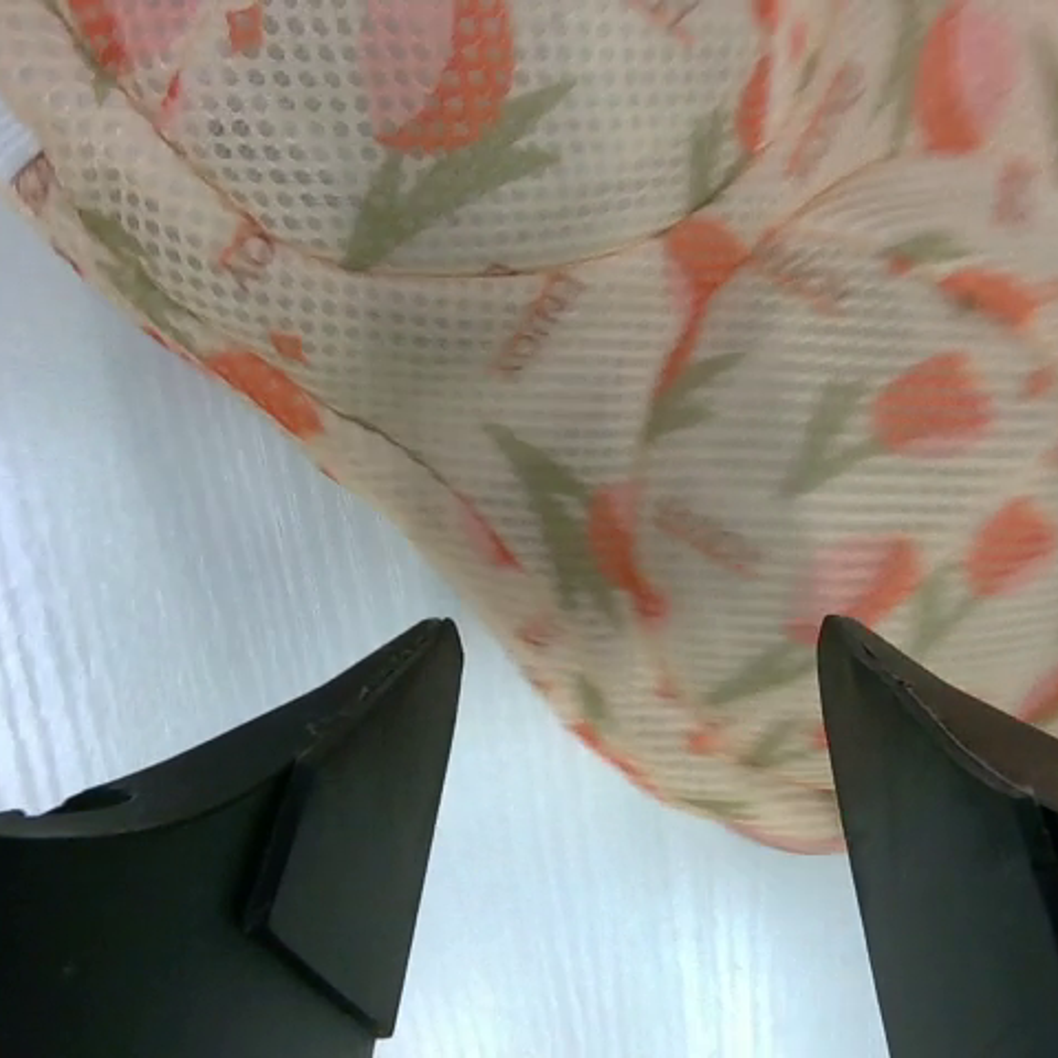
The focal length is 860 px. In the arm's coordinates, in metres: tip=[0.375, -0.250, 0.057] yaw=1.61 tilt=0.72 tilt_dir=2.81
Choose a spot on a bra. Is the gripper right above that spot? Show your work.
Bra: at (900, 364)
Where the gripper would land: (621, 625)
Gap right in the picture ~ 0.051 m
Gap up in the picture ~ 0.046 m
Picture right, in the arm's axes = (cos(yaw), sin(yaw)) = (cos(1.61), sin(1.61)) = (-0.039, 0.999)
Picture up, in the arm's axes = (-sin(yaw), cos(yaw)) = (-0.999, -0.039)
Move = gap right * picture right + gap up * picture up = 0.051 * (-0.039, 0.999) + 0.046 * (-0.999, -0.039) = (-0.048, 0.049) m
Target = tip + move = (0.375, -0.250) + (-0.048, 0.049) = (0.327, -0.201) m
Length of the move = sqrt((-0.048)**2 + 0.049**2) = 0.069 m
Lined up (within 0.02 m)? 0.069 >= 0.02, so no
